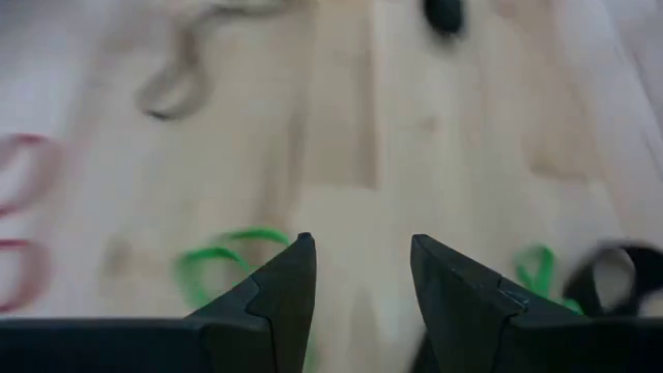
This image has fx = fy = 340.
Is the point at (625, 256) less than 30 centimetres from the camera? Yes
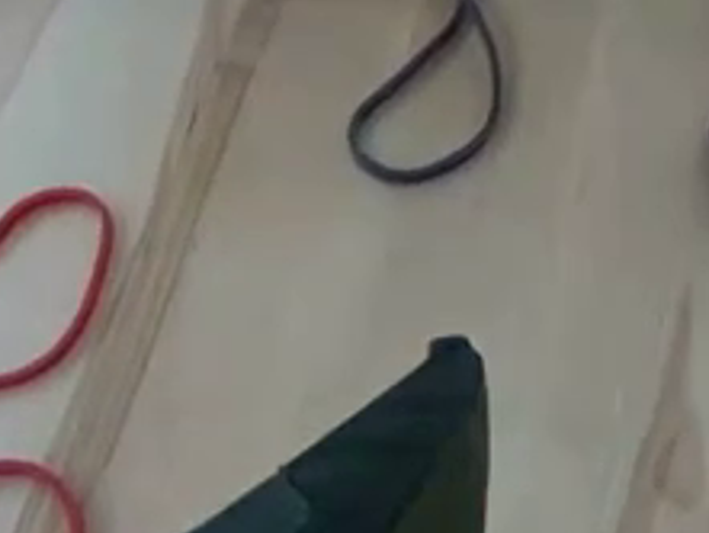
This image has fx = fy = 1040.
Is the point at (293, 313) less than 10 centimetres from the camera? No
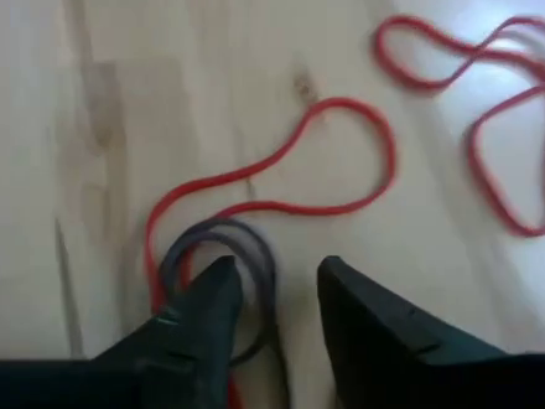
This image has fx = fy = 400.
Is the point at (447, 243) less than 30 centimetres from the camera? Yes
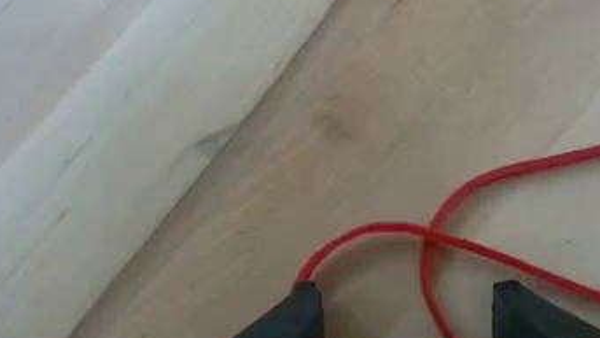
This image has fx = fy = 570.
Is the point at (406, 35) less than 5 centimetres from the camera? No
